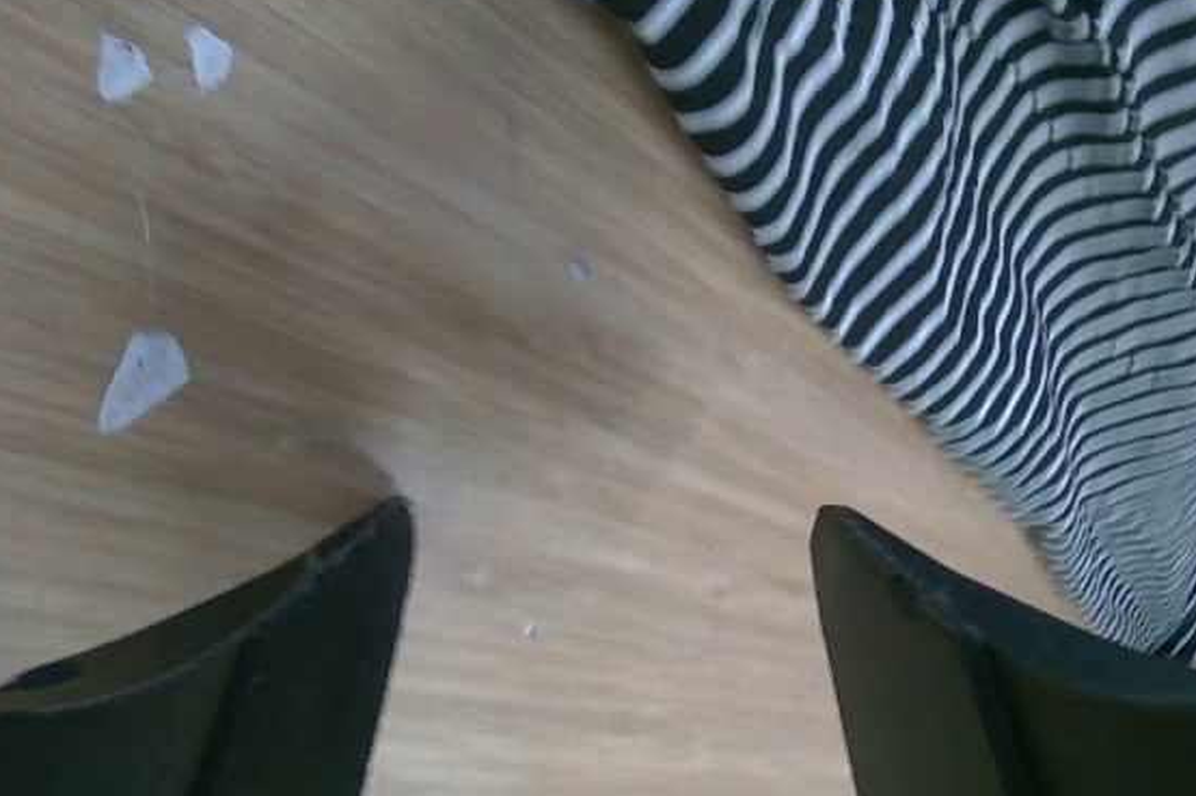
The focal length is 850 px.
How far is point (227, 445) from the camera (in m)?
0.13
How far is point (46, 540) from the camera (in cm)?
12.0
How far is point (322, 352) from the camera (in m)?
0.13
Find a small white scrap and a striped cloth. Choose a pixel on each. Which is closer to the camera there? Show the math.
Small white scrap: pixel (150, 374), depth ≈ 12.0 cm
Striped cloth: pixel (1009, 132), depth ≈ 20.0 cm
Compare the depths: 12.0 < 20.0
Closer to the camera: small white scrap
